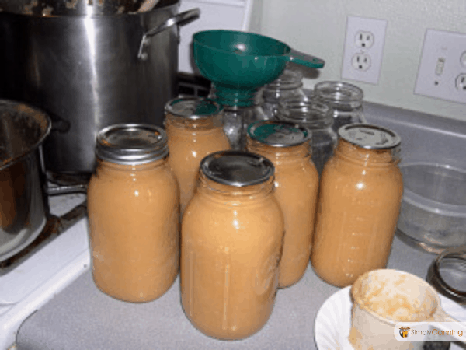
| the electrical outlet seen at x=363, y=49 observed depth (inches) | 43.5 |
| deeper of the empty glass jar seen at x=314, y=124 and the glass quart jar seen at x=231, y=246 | empty glass jar |
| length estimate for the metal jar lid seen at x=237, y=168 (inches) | 3.0 |
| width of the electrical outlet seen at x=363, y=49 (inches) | 2.2 |
